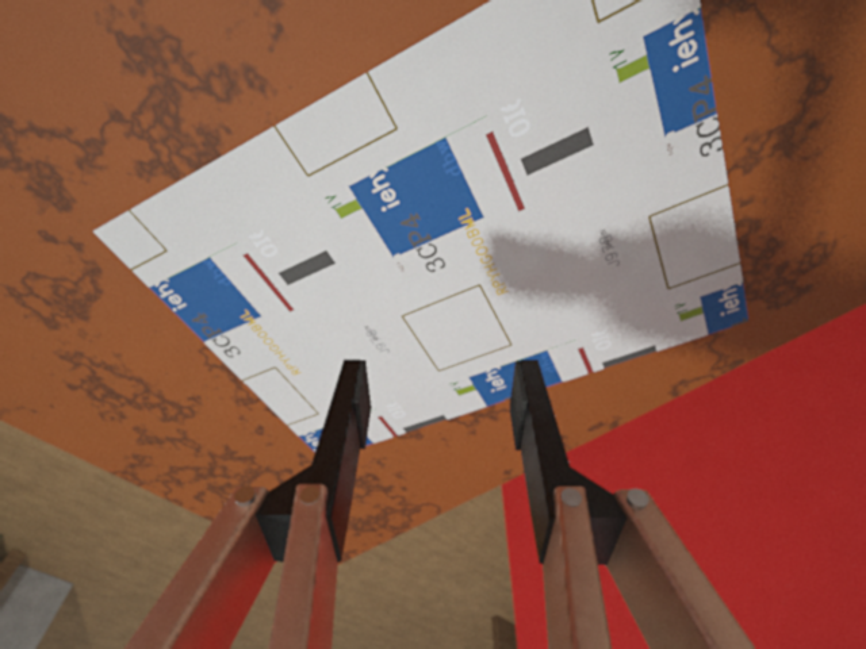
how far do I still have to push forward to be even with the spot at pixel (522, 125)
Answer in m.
Close to 0.115 metres.
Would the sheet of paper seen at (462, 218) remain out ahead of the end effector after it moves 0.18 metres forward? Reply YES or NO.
NO
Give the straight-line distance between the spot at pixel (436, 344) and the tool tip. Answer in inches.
approx 5.5 inches
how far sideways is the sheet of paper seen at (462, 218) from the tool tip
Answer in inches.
Around 0.4 inches to the right.
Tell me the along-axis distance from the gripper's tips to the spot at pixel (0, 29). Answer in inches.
Approx. 4.6 inches.
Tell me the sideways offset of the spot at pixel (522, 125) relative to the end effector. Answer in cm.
Probably 3.6 centimetres to the right.
